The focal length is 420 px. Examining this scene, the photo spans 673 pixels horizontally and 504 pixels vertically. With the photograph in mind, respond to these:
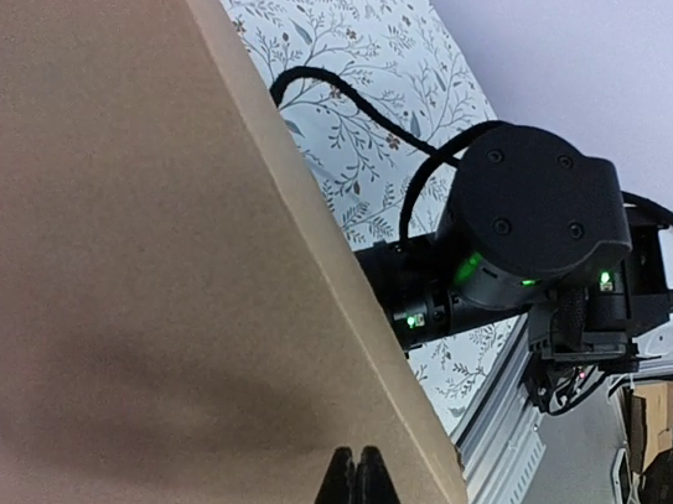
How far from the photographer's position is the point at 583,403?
0.567 metres

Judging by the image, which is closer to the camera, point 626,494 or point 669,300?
point 669,300

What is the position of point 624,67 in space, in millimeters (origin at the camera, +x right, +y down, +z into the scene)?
(405, -263, 463)

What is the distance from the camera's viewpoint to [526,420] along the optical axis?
0.445 metres

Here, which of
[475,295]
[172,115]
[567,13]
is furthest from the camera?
[567,13]

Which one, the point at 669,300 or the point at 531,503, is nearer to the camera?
the point at 669,300

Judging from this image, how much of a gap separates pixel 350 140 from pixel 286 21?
128 millimetres

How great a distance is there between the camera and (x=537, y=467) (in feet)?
1.461

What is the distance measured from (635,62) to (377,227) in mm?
463

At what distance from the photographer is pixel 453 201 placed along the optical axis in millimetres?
136

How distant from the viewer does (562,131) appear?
1.874ft

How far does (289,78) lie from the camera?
13.19 inches

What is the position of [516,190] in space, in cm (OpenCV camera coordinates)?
(6.0, -2.1, 13.2)

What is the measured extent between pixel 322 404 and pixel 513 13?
642 millimetres

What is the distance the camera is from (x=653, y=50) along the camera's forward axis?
422mm

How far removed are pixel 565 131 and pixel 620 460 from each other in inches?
25.55

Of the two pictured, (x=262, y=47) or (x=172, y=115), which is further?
(x=262, y=47)

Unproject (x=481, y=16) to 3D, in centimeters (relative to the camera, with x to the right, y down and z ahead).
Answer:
(22.3, -36.8, 56.3)

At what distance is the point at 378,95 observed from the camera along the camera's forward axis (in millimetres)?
404

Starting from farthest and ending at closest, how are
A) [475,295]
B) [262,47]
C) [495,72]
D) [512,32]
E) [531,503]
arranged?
[495,72]
[512,32]
[531,503]
[262,47]
[475,295]

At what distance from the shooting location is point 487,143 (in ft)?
0.462

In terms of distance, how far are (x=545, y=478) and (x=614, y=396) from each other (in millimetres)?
354

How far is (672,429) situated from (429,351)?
1.162m
